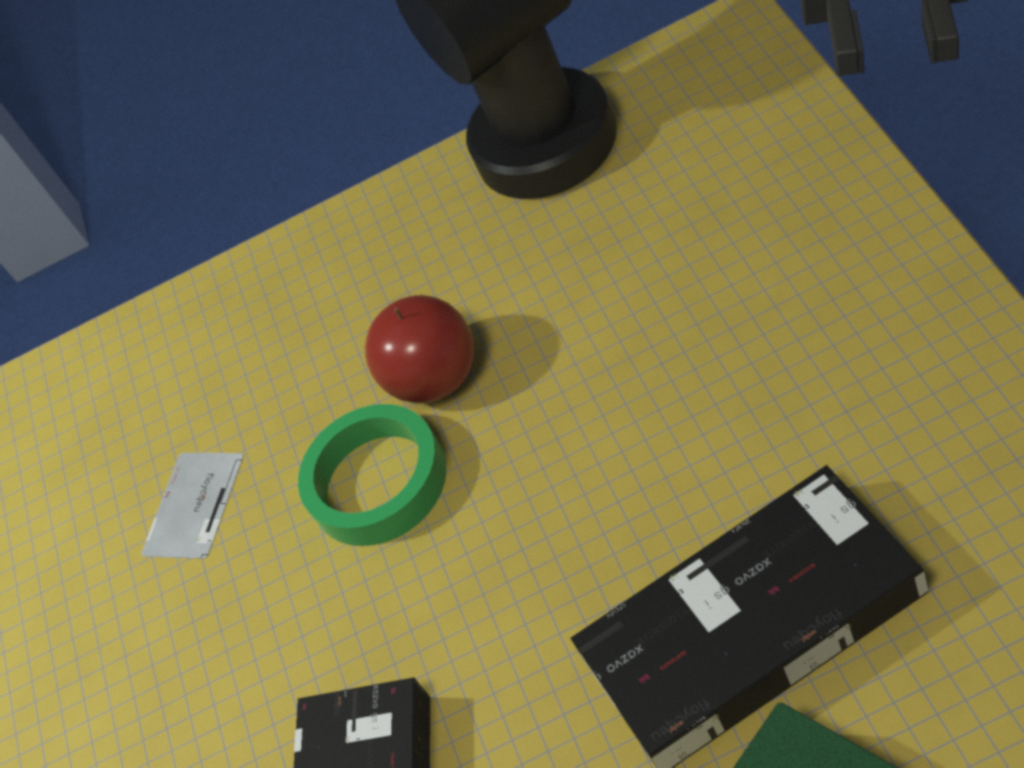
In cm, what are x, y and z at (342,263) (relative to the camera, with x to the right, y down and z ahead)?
(-13.1, -9.3, 122.2)

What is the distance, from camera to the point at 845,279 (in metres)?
1.059

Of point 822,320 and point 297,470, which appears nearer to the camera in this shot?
point 822,320

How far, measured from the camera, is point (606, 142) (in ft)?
3.894

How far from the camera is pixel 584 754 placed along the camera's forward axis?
0.916m

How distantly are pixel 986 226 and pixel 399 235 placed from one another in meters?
1.275

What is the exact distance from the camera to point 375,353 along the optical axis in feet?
3.518

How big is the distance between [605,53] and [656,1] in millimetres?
139

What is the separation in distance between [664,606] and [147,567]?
387mm

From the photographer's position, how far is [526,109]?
1151 mm

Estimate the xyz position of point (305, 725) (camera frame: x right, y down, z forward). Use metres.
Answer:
(-0.124, 0.205, 0.953)

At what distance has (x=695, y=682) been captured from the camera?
34.96 inches

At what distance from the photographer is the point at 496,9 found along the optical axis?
1.071 m

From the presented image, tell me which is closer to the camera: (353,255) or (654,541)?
(654,541)

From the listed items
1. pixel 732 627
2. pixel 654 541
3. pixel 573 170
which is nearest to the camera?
pixel 732 627

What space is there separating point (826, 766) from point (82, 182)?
7.933 feet

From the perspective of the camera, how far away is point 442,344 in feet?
3.487
